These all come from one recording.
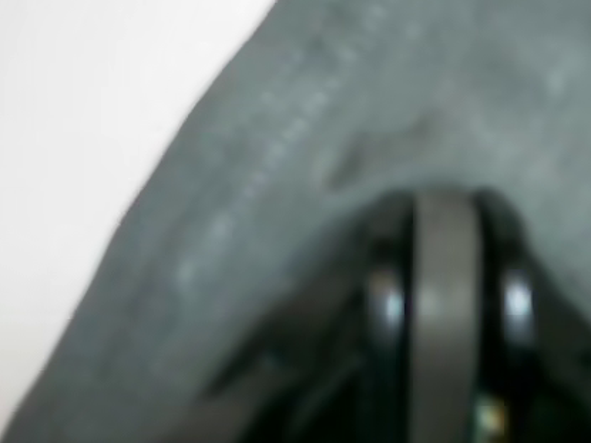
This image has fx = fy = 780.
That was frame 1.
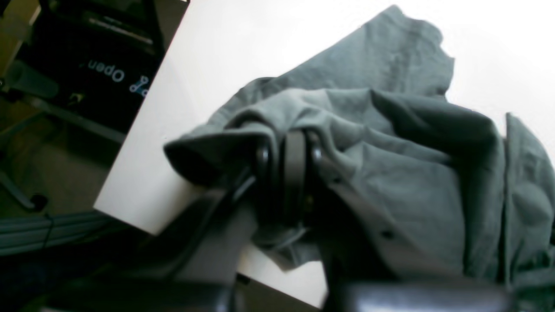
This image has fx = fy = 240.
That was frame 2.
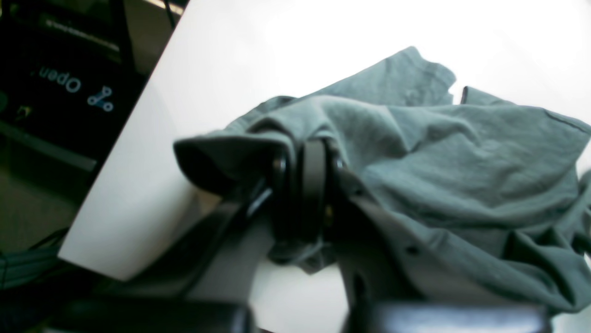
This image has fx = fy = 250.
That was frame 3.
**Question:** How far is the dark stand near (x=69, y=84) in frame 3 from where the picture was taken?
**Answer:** ~26.4in.

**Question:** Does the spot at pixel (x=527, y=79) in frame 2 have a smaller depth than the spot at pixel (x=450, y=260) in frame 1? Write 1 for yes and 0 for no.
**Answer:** 0

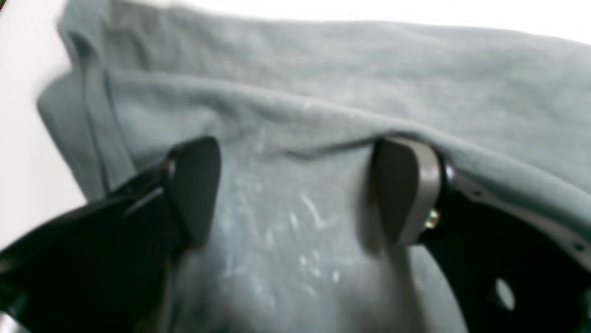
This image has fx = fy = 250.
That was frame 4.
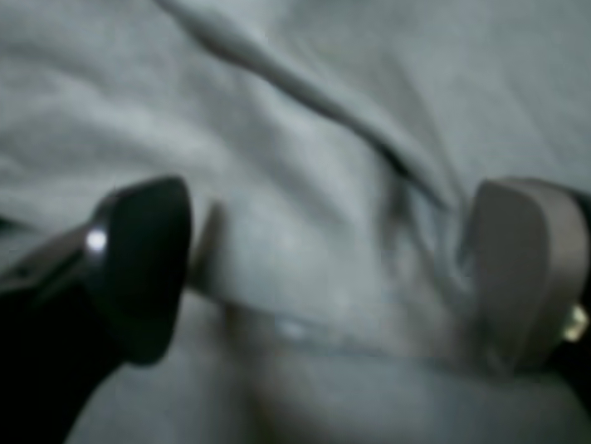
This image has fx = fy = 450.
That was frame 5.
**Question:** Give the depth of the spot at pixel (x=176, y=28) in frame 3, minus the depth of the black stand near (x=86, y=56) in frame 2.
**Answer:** -18.8in.

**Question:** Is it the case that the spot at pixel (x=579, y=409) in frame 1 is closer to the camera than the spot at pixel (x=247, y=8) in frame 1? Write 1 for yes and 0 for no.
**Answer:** 1

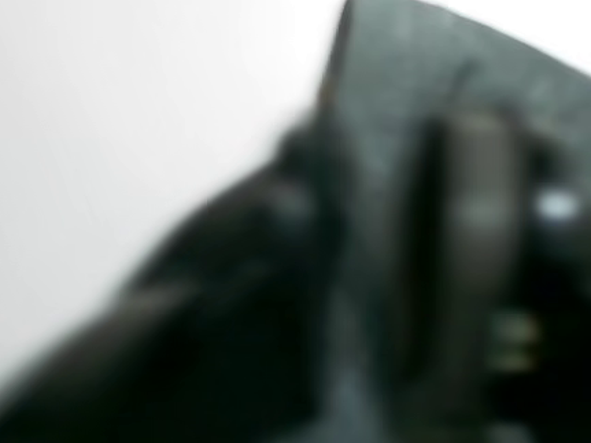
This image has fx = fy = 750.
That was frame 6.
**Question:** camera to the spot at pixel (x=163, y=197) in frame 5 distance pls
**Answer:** ~3.8in.

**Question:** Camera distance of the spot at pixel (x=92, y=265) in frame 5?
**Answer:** ~3.0in.

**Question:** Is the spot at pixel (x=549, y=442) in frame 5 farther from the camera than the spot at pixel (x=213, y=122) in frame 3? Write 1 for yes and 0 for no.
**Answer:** 0

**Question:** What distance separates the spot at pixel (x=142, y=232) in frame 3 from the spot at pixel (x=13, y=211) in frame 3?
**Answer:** ~44.2in.

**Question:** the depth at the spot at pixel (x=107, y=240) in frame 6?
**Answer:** ~4.6in.

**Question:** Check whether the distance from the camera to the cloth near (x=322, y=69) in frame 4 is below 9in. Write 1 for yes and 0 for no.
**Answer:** 1

